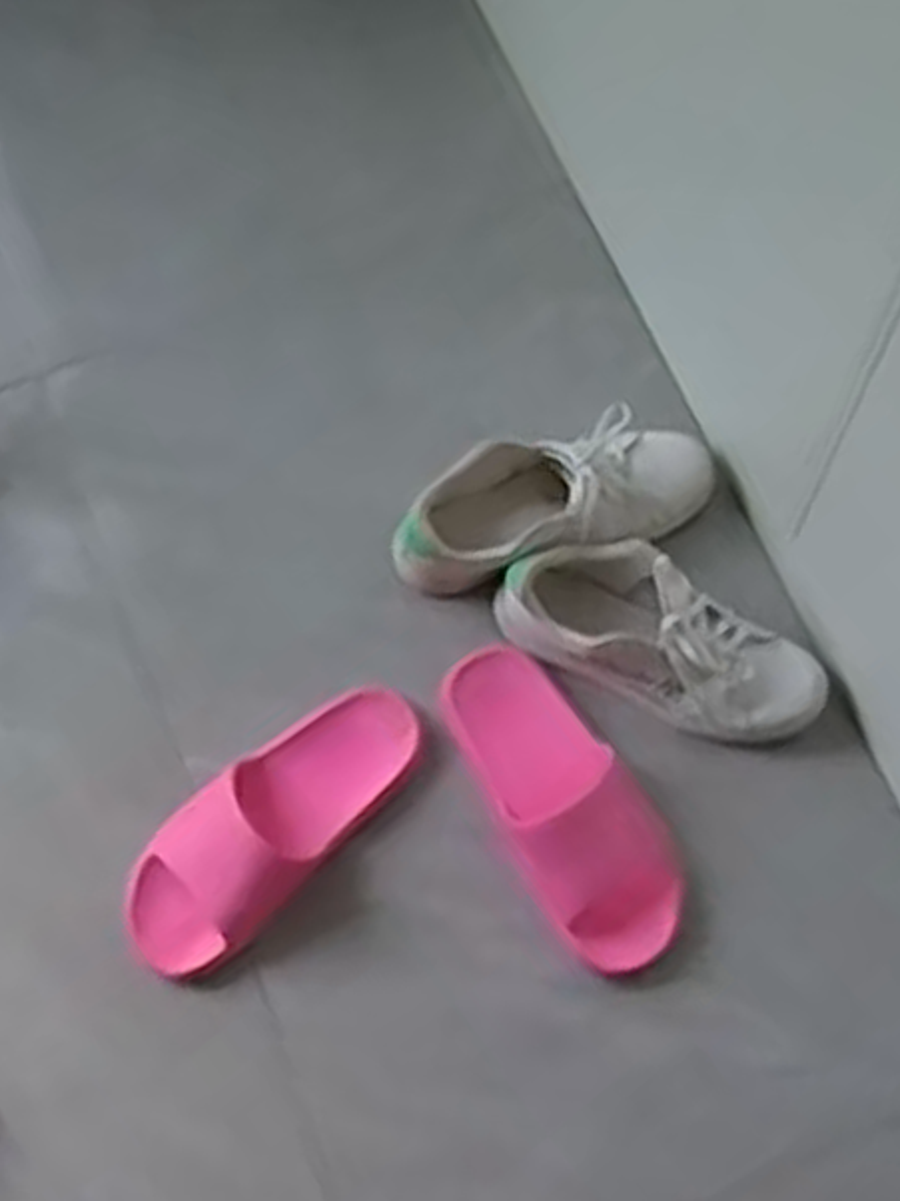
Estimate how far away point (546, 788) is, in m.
1.033
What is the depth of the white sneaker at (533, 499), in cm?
112.3
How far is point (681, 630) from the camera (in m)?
1.044
